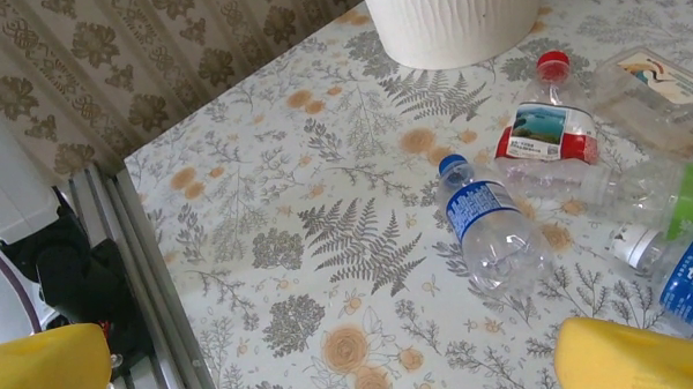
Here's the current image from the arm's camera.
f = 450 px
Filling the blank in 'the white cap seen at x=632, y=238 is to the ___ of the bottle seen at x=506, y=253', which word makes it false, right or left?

Left.

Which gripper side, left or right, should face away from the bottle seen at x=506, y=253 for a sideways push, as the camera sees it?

Left.

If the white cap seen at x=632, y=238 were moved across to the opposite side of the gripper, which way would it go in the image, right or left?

Left.

